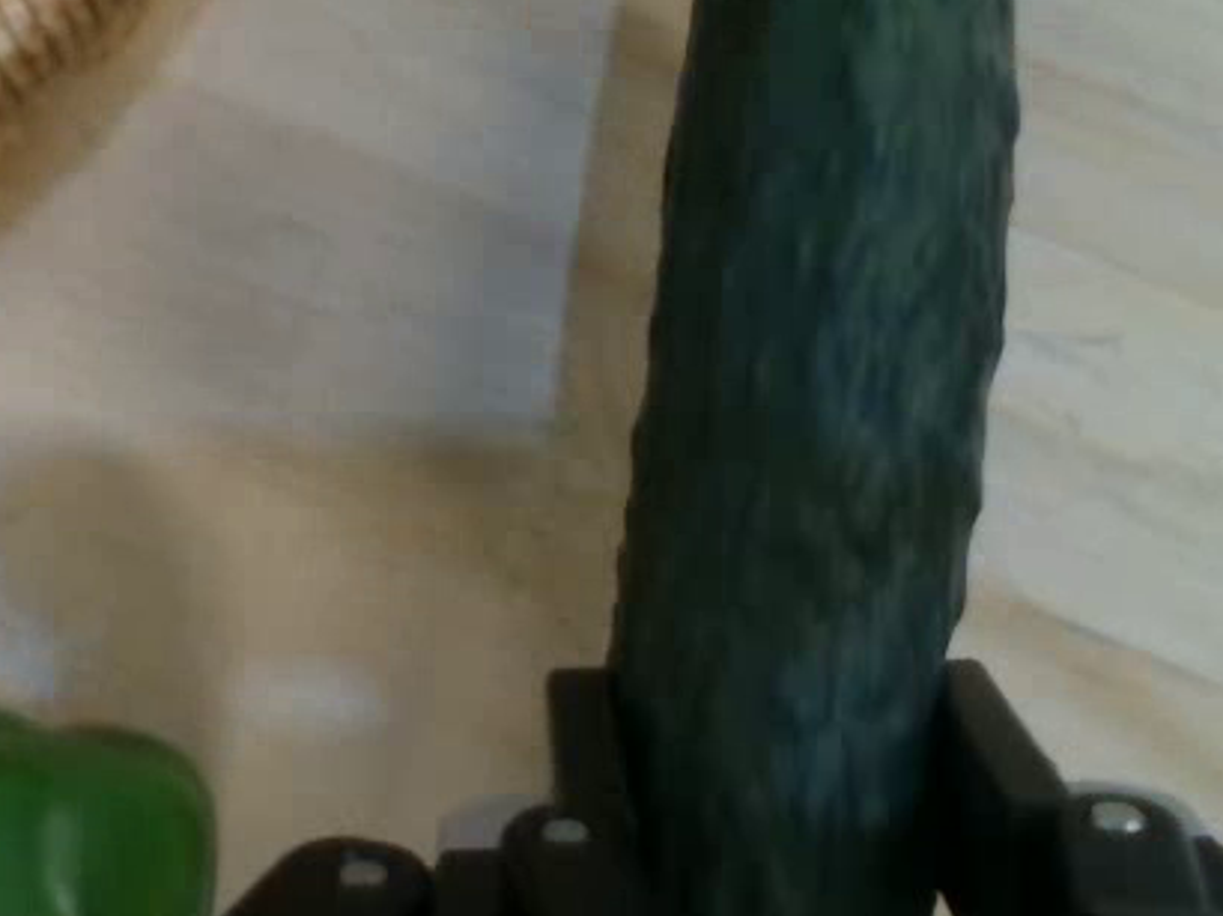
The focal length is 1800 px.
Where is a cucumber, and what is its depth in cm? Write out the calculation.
Location: (830, 293)
Edge pixels: (650, 371), (985, 408)
Apparent span = sqrt((985 - 650)**2 + (408 - 371)**2) = 337 px
Physical span ~ 3.1 cm
Distance = focal length * physical span / apparent span = 1800 * 3.1 / 337 = 16.6 cm
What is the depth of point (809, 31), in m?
0.161
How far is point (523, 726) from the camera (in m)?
0.248
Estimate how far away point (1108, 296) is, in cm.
25.2
